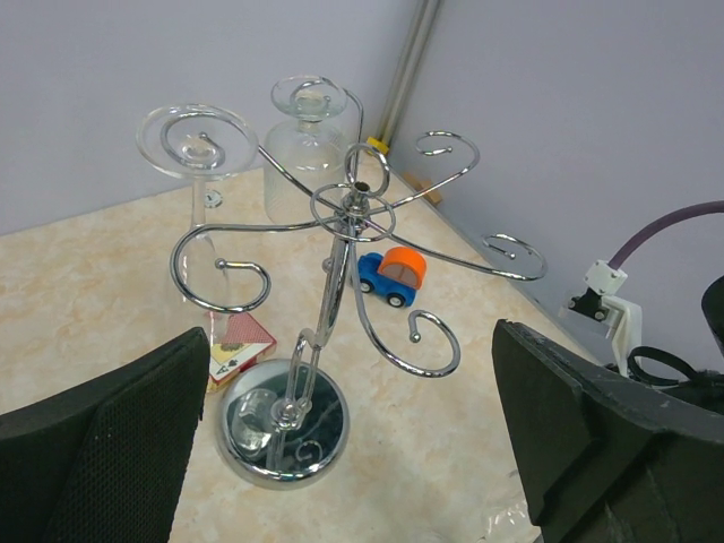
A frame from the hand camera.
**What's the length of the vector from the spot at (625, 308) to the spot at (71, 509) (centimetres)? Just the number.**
34.2

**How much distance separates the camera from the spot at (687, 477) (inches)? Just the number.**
2.5

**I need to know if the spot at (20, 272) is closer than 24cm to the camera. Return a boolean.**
False

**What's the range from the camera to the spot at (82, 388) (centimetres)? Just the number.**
9.5

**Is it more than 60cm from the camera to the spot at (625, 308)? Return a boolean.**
False

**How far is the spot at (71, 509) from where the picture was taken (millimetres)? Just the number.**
75

